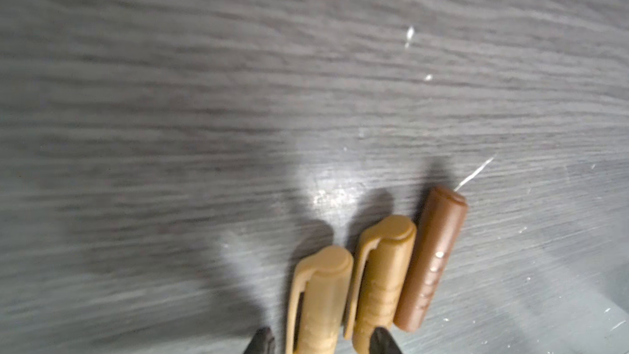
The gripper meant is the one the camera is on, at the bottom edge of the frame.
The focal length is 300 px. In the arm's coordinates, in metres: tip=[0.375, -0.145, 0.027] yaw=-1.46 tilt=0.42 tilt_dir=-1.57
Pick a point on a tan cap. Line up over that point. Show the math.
Tan cap: at (318, 319)
Spot straight below the gripper: (316, 347)
Offset right in the image ≈ 0.001 m
Offset up in the image ≈ 0.012 m
Image right, in the arm's axes = (cos(yaw), sin(yaw)) = (cos(-1.46), sin(-1.46)) = (0.111, -0.994)
Image up, in the arm's axes = (-sin(yaw), cos(yaw)) = (0.994, 0.111)
Move = offset right × image right + offset up × image up = 0.001 × (0.111, -0.994) + 0.012 × (0.994, 0.111) = (0.012, 0.000) m
New position = tip + move = (0.375, -0.145) + (0.012, 0.000) = (0.387, -0.145) m
Distance to move = √(0.012² + 0.000²) = 0.012 m
Lined up to begin with (within 0.02 m)? 0.012 < 0.02, so yes
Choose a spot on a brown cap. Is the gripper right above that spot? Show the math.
Brown cap: at (431, 259)
Spot straight below the gripper: (316, 347)
Offset right in the image ≈ 0.042 m
Offset up in the image ≈ 0.021 m
Image right, in the arm's axes = (cos(yaw), sin(yaw)) = (cos(-1.46), sin(-1.46)) = (0.111, -0.994)
Image up, in the arm's axes = (-sin(yaw), cos(yaw)) = (0.994, 0.111)
Move = offset right × image right + offset up × image up = 0.042 × (0.111, -0.994) + 0.021 × (0.994, 0.111) = (0.026, -0.039) m
New position = tip + move = (0.375, -0.145) + (0.026, -0.039) = (0.401, -0.184) m
Distance to move = √(0.026² + (-0.039)²) = 0.047 m
Lined up (within 0.02 m)? 0.047 ≥ 0.02, so no
